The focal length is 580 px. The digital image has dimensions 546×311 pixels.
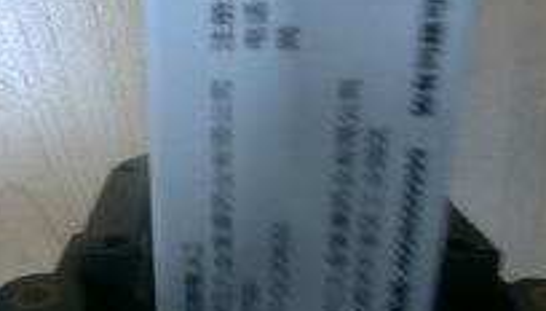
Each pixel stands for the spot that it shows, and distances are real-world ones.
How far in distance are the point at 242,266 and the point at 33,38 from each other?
0.096 m

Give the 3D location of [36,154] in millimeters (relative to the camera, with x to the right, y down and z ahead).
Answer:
(-61, 0, 144)

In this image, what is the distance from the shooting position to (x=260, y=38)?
0.192 ft

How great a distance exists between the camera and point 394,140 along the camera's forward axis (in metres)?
0.063

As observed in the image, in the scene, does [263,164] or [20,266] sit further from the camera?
[20,266]

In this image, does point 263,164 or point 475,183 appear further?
point 475,183

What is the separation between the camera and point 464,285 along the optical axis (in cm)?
7.8

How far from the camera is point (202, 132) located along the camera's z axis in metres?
0.061

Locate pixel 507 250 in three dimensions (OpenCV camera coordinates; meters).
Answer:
(0.065, 0.027, 0.171)

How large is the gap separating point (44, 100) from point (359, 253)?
0.101 m

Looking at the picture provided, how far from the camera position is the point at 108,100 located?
0.142 metres

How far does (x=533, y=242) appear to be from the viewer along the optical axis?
6.73 inches

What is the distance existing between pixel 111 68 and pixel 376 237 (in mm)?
94

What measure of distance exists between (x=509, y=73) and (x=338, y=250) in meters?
0.105

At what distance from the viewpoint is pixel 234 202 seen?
6.4 centimetres

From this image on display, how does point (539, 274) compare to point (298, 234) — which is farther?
point (539, 274)

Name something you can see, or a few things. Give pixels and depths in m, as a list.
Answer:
- box [314, 124]: 0.062 m

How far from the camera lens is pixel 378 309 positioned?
70 millimetres
